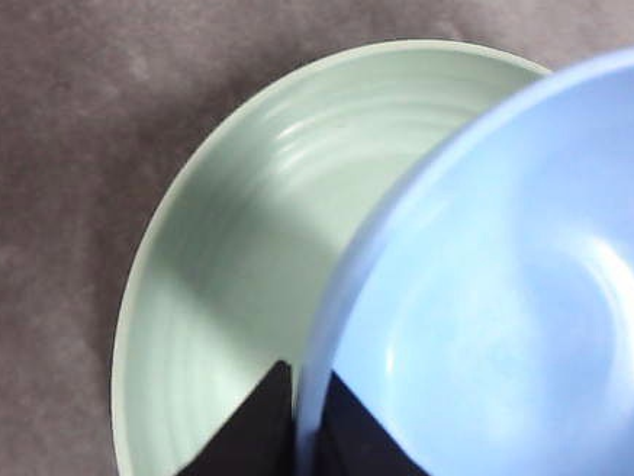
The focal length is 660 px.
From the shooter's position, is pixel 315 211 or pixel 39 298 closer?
pixel 39 298

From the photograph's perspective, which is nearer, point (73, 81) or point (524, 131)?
point (524, 131)

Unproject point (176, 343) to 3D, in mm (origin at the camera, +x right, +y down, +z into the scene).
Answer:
(-40, 30, 185)

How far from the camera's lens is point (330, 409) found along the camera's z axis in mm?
101

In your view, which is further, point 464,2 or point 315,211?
point 464,2

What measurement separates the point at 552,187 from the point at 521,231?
0.040 feet

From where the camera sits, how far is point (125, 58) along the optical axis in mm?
201

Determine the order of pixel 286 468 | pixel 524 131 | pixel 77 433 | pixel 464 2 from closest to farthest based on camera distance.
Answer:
pixel 286 468 → pixel 524 131 → pixel 77 433 → pixel 464 2

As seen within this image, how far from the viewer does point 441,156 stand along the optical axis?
0.106 metres

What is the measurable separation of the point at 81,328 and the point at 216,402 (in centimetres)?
4.4

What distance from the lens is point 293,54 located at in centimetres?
21.7

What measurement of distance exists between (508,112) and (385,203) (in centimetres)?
2.5

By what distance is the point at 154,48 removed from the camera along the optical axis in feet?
0.669

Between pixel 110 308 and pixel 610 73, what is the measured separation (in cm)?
14.3

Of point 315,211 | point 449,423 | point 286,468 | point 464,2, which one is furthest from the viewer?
point 464,2

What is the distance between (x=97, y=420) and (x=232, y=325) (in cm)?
4.6

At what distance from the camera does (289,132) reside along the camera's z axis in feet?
0.650

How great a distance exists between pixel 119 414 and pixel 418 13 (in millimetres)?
164

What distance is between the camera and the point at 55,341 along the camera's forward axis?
0.614 ft

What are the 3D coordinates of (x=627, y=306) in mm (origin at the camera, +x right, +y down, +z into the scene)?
(75, 17, 162)

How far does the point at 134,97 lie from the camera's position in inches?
7.89

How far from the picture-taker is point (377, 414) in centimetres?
15.0

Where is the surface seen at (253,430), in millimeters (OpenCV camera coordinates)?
(-9, 27, 95)
